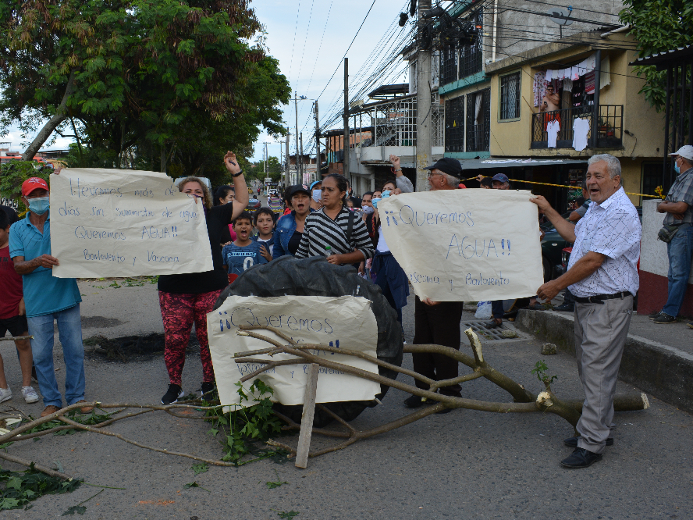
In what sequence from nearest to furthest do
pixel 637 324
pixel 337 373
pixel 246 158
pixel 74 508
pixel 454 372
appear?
pixel 74 508 → pixel 337 373 → pixel 454 372 → pixel 637 324 → pixel 246 158

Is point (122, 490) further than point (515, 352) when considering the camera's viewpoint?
No

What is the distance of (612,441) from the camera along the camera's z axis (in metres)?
4.36

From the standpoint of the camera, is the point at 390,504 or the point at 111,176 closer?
the point at 390,504

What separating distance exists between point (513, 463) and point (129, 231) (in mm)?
3340

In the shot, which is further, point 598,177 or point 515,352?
point 515,352

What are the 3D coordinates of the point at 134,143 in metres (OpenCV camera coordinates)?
(-7.51, -4.14, 22.72)

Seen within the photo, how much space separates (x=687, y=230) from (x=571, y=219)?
183 centimetres

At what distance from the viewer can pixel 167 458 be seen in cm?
424

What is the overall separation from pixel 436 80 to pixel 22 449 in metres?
32.0

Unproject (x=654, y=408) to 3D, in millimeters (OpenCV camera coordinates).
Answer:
(2427, 1172, 5181)

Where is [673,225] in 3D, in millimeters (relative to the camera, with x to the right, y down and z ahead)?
(3518, -375, 7076)

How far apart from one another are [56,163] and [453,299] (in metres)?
5.44

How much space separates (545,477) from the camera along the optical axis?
3.93 meters

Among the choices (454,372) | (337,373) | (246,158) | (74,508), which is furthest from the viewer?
(246,158)

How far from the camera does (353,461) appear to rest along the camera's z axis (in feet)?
13.7

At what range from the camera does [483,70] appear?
2621 centimetres

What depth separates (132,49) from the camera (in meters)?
16.9

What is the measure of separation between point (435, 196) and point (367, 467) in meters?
1.91

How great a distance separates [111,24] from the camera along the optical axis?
16773 mm

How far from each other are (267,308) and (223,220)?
1685mm

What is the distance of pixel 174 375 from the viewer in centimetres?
539

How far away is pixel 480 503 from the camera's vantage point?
11.8ft
